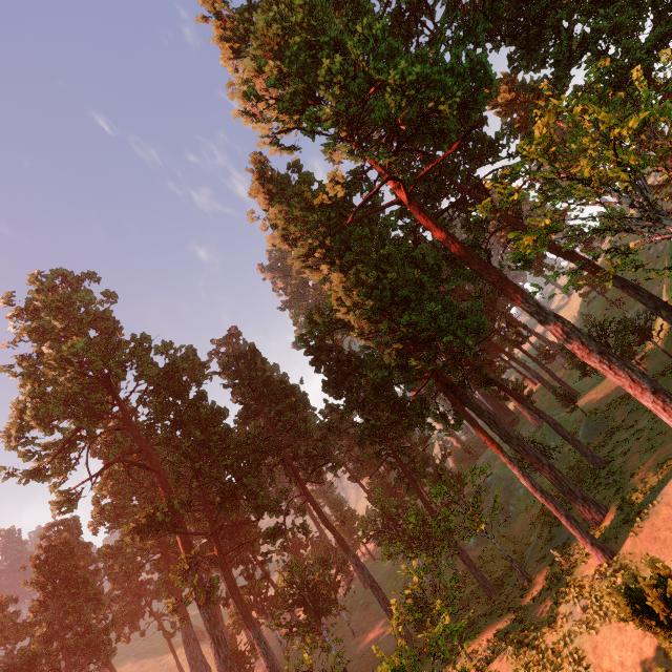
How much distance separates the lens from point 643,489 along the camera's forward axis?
1692 cm

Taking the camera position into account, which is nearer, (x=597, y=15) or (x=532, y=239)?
(x=532, y=239)

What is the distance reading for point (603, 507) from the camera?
18.4 m

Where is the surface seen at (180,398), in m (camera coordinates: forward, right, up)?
(33.25, -15.43, -6.18)

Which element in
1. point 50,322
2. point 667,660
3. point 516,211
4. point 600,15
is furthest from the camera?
point 50,322

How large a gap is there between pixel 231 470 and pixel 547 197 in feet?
91.6

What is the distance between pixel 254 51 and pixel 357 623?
2019 inches

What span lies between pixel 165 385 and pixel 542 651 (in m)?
31.5

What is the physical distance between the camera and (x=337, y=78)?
17.1 m

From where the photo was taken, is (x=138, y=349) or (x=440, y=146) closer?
(x=440, y=146)

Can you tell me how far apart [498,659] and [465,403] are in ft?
41.8

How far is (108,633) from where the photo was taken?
34.6m

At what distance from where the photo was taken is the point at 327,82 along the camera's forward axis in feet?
58.2

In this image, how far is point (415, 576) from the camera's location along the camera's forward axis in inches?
735

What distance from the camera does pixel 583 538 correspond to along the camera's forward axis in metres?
16.1

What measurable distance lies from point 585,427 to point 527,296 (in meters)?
20.4

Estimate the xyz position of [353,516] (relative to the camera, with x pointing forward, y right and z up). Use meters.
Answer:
(57.41, 2.96, -30.77)

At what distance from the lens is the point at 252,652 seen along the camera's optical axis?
36.3 metres

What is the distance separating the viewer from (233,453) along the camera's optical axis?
97.1 feet

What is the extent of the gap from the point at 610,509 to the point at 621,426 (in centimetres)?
967

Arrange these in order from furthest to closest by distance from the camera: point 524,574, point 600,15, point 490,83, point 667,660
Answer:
point 600,15 > point 524,574 > point 490,83 > point 667,660

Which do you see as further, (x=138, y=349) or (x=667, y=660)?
(x=138, y=349)

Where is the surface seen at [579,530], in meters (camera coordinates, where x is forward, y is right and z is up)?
(16.20, 11.72, -9.39)
